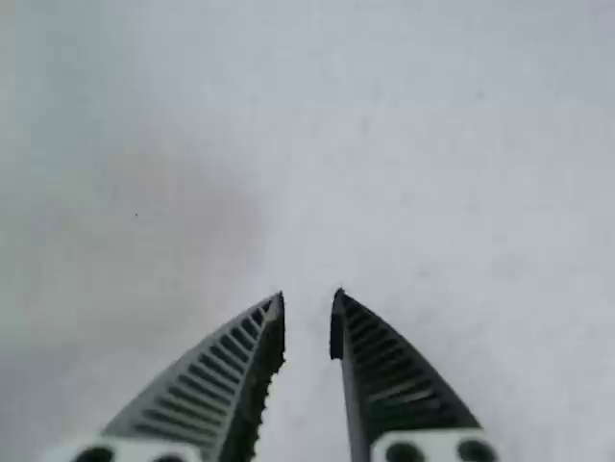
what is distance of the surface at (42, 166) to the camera 170mm.
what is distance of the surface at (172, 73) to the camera 185mm.
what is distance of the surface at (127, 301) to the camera 165mm.
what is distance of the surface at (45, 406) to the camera 154mm.
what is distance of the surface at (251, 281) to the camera 173mm.
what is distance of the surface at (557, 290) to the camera 189mm.
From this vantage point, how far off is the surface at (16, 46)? 179mm.
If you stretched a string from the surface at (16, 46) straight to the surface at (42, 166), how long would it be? 54mm.
